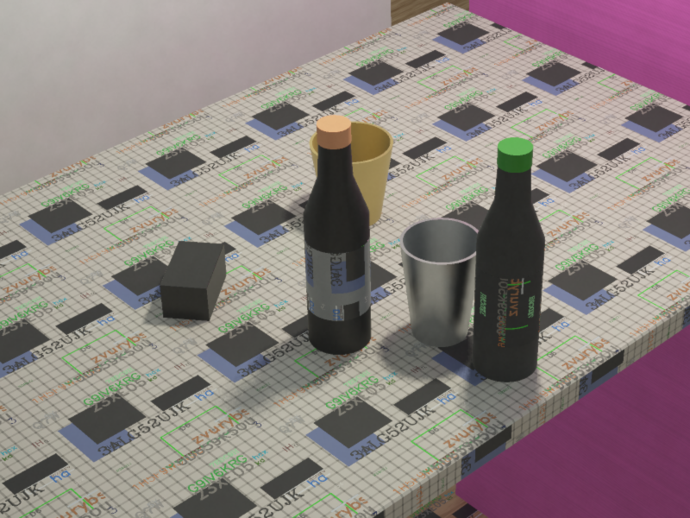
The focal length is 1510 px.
(1) Tell me how far into the scene the block at x=193, y=281 sits, measured from the camera.
Solution: 1.45 metres.
(2) What is the distance between the camera and pixel x=505, y=237?
Solution: 1.29 metres.
(3) depth of pixel x=63, y=445
Solution: 1.32 metres.
(4) What depth does the camera see the cup at x=439, y=282 at?
Solution: 1.37 metres.
(5) Work out how far the bottle at x=337, y=247 is from the camera's viewpoint.
Solution: 1.34 metres.
(6) Let me know the depth of pixel x=524, y=341.
Solution: 1.35 metres.
(7) How much distance separates the camera from pixel x=184, y=66?
Solution: 1.93 metres.
